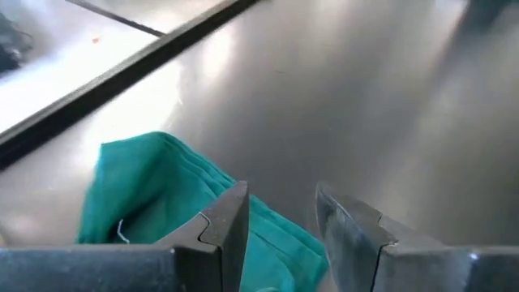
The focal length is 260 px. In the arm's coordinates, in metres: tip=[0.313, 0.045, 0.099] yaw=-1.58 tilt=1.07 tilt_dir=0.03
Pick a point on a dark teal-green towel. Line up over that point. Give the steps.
Dark teal-green towel: pixel (154, 191)
Where the gripper would land: (287, 270)
Offset right in the picture ≈ -0.111 m
Offset up in the picture ≈ 0.066 m
Picture right, in the arm's axes = (cos(yaw), sin(yaw)) = (cos(-1.58), sin(-1.58)) = (-0.009, -1.000)
Picture up, in the arm's axes = (-sin(yaw), cos(yaw)) = (1.000, -0.009)
Move = offset right * picture right + offset up * picture up = -0.111 * (-0.009, -1.000) + 0.066 * (1.000, -0.009) = (0.067, 0.110) m
Goal = tip + move = (0.313, 0.045) + (0.067, 0.110) = (0.380, 0.155) m
Distance to move = sqrt(0.067^2 + 0.110^2) = 0.129 m
Already lined up (within 0.02 m)? 0.129 >= 0.02, so no
